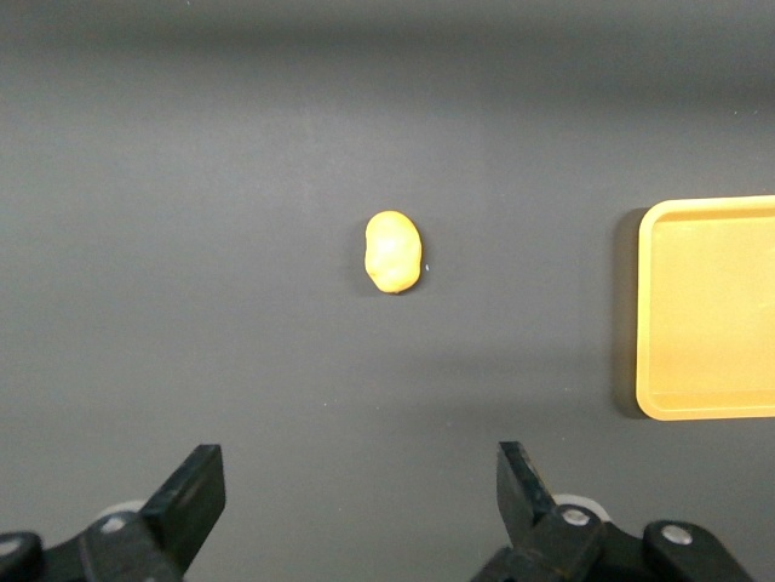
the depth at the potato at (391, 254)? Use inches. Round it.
21
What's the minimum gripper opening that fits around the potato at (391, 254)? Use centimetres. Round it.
7
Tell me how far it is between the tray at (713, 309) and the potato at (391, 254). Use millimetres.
402
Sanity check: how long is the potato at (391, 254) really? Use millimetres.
95
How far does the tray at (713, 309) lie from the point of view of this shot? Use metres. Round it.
0.57
